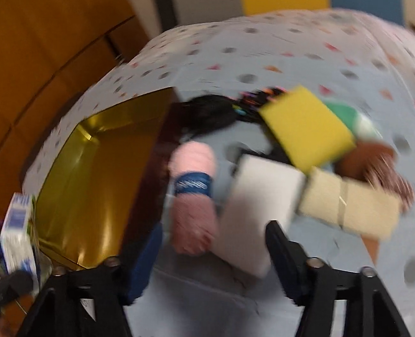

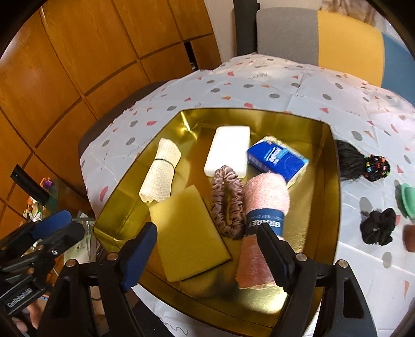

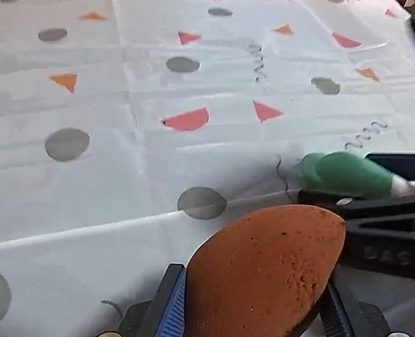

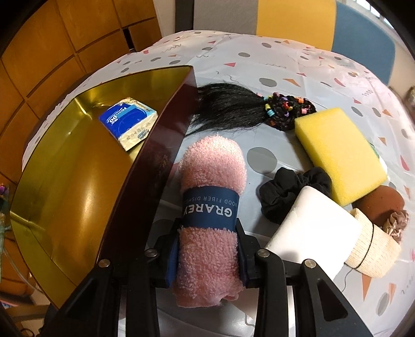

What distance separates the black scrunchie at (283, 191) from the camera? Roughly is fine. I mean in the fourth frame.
About 11 cm
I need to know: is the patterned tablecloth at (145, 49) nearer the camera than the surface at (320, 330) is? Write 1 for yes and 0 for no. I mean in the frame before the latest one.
0
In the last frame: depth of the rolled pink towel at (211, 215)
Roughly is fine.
About 9 cm
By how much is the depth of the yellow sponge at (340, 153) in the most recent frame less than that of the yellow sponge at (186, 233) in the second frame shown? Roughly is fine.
6 cm
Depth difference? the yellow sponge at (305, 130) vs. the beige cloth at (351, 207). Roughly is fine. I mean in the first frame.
About 5 cm
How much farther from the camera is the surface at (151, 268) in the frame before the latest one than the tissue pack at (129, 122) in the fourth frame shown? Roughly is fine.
3 cm
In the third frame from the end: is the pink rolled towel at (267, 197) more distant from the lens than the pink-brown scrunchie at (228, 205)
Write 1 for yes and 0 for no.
0
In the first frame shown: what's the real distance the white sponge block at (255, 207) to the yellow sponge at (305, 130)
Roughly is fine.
About 10 cm
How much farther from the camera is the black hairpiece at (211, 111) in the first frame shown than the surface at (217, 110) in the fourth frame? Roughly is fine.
10 cm
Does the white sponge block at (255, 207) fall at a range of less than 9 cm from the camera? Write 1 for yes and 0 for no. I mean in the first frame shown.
0
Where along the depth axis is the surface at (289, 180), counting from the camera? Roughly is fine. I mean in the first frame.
About 15 cm
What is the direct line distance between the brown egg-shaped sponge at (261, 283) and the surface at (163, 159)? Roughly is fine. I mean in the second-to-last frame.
About 14 cm
